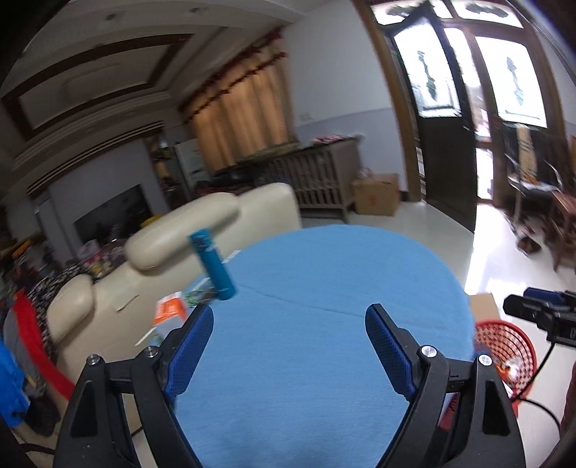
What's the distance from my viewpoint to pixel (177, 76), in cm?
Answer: 279.1 cm
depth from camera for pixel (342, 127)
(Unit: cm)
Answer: 248.7 cm
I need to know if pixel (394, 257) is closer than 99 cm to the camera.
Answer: Yes
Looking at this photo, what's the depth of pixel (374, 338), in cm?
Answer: 10.6 cm
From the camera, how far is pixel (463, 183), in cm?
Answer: 149.1 cm
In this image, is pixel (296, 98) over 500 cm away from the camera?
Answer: No
